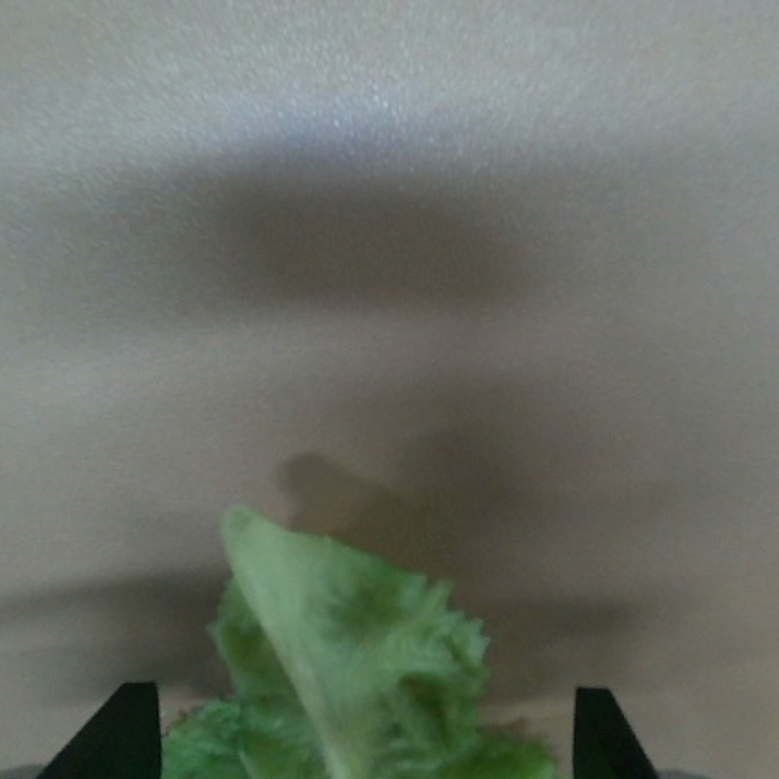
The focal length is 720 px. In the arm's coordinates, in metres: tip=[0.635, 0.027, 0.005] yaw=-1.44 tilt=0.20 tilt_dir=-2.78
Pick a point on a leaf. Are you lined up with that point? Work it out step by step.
Leaf: pixel (353, 757)
Where the gripper would land: (374, 705)
Offset right in the picture ≈ -0.004 m
Offset up in the picture ≈ 0.001 m
Picture right, in the arm's axes = (cos(yaw), sin(yaw)) = (cos(-1.44), sin(-1.44)) = (0.130, -0.991)
Picture up, in the arm's axes = (-sin(yaw), cos(yaw)) = (0.991, 0.130)
Move = offset right × picture right + offset up × picture up = -0.004 × (0.130, -0.991) + 0.001 × (0.991, 0.130) = (0.000, 0.004) m
Target = tip + move = (0.635, 0.027) + (0.000, 0.004) = (0.635, 0.031) m
Distance to move = √(0.000² + 0.004²) = 0.004 m
Lined up (within 0.02 m)? 0.004 < 0.02, so yes
